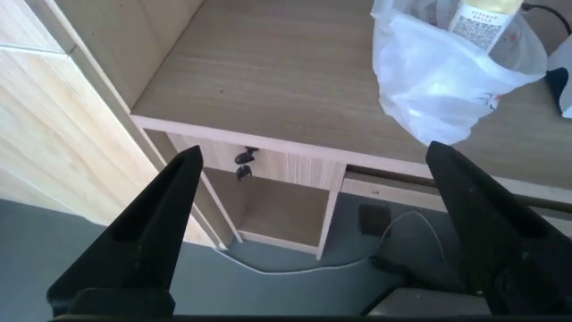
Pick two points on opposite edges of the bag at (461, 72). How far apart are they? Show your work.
Actual size ~ 21.1 cm
Endpoints: (374, 72), (545, 72)
Size in pixels = 545 - 374 = 171 px
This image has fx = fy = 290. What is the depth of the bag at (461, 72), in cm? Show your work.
Distance = focal length * actual size / size in pixels = 290 * 21.1 / 171 = 35.8 cm
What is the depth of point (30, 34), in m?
0.310
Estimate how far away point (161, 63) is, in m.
0.480
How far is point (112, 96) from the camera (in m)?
0.398
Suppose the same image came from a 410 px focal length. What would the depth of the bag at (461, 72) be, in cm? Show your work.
Distance = focal length * actual size / size in pixels = 410 * 21.1 / 171 = 50.6 cm
